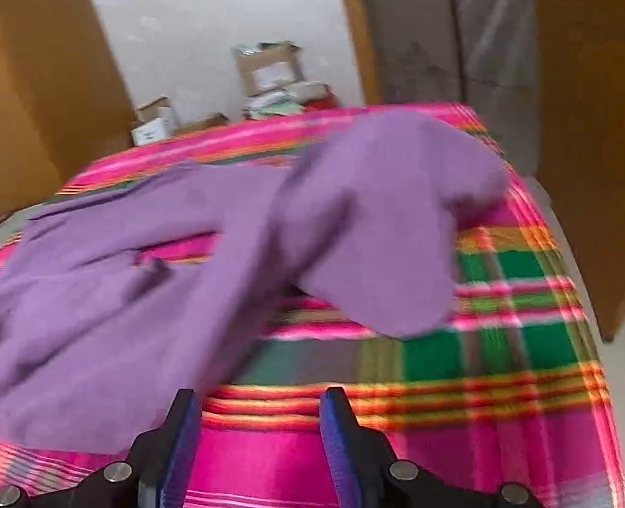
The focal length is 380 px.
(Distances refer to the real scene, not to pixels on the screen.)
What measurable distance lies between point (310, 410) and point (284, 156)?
1.230ft

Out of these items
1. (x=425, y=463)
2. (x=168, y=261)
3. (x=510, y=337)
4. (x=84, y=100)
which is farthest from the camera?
(x=84, y=100)

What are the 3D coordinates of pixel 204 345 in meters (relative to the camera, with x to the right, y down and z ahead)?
(-0.060, 0.051, 0.203)

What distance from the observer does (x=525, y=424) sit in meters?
0.17

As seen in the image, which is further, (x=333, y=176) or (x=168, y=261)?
(x=168, y=261)

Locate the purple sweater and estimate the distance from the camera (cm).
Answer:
(166, 310), 27.2 cm

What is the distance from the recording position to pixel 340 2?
1.15 metres

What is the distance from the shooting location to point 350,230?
230mm

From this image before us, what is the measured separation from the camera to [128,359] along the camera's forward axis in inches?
9.40

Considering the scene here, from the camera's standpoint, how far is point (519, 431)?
16.6cm

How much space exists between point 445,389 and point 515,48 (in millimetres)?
1761

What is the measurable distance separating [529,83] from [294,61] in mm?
1097

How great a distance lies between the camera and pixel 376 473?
7.4 cm

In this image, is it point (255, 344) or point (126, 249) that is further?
point (126, 249)

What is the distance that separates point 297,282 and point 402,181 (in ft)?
0.31

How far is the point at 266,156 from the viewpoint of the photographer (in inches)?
20.15

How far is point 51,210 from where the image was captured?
479 mm

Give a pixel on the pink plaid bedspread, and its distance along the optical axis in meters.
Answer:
[483, 421], 0.176 meters

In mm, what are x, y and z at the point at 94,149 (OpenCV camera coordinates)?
(-782, -406, 1201)
